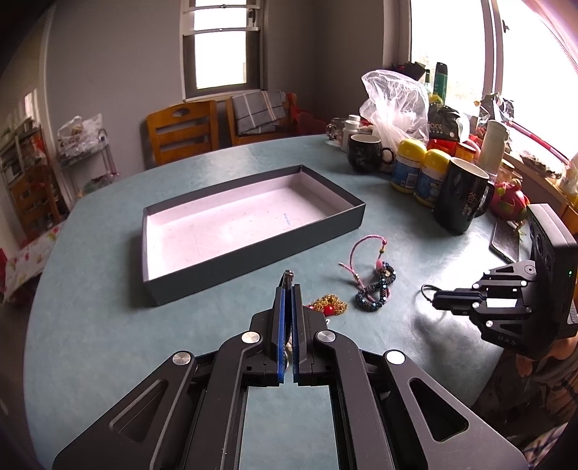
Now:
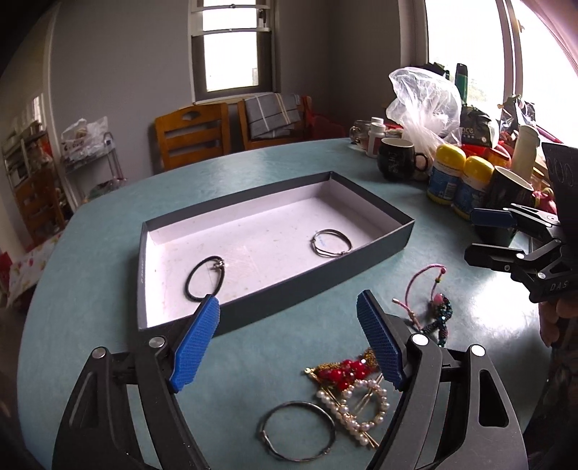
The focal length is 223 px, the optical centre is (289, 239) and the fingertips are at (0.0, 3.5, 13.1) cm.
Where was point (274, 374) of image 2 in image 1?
[242, 316]
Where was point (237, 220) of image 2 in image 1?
[220, 206]
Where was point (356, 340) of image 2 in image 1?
[307, 293]
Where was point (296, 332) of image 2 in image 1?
[261, 286]
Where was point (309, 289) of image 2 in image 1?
[272, 255]
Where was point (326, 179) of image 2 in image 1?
[297, 172]
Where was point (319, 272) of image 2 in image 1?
[279, 240]
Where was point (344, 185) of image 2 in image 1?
[312, 176]
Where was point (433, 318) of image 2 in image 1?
[376, 281]
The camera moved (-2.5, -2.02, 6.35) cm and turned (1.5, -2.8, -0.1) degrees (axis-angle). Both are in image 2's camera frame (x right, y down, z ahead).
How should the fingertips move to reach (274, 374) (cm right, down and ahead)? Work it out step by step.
In image 1: (242, 316)
Lens distortion: too large to triangulate
Depth ≈ 14.7 cm
Right of the camera ≈ -1.1 cm
Down from the camera ≈ 10.3 cm
Offset = (right, down, depth) - fingertips = (-1.1, 10.3, 14.7) - (0.0, 3.5, 13.1) = (-1.1, 6.8, 1.6) cm
Is that point where the fingertips would close? no
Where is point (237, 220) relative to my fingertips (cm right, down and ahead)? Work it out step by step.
In image 1: (220, 206)
Lens distortion: small
Without the rotation = (220, 206) rotated by (-1.5, 2.8, 0.1) degrees = (232, 212)
Parallax in y = 212 - 220 = -8 px, too small to triangulate
Depth ≈ 31.0 cm
Right of the camera ≈ -7.4 cm
Down from the camera ≈ -2.7 cm
Offset = (right, down, depth) - fingertips = (-7.4, -2.7, 31.0) - (0.0, 3.5, 13.1) = (-7.4, -6.2, 17.9) cm
Is that point where the fingertips would close? no
